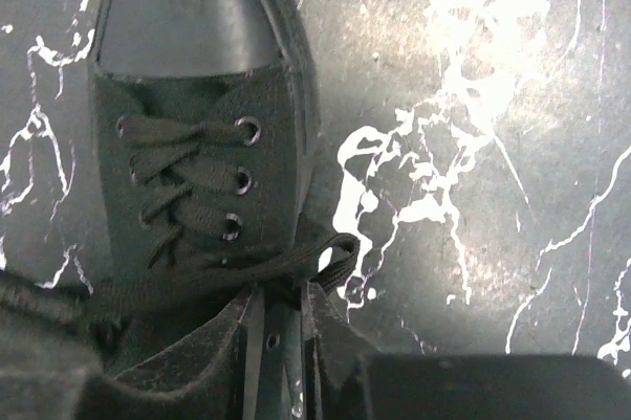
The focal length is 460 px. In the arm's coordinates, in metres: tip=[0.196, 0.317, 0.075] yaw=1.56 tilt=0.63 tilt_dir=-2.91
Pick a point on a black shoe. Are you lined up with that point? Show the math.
Black shoe: at (202, 69)
Going straight down, the gripper lands at: (290, 274)
Error right in the picture ≈ -0.028 m
Error up in the picture ≈ 0.071 m
Picture right, in the arm's axes = (cos(yaw), sin(yaw)) = (cos(1.56), sin(1.56)) = (0.011, 1.000)
Picture up, in the arm's axes = (-sin(yaw), cos(yaw)) = (-1.000, 0.011)
Move = error right × picture right + error up × picture up = -0.028 × (0.011, 1.000) + 0.071 × (-1.000, 0.011) = (-0.071, -0.027) m
Target = tip + move = (0.196, 0.317) + (-0.071, -0.027) = (0.125, 0.290) m
Length of the move = √((-0.071)² + (-0.027)²) = 0.076 m
Lined up (within 0.02 m)? 0.076 ≥ 0.02, so no
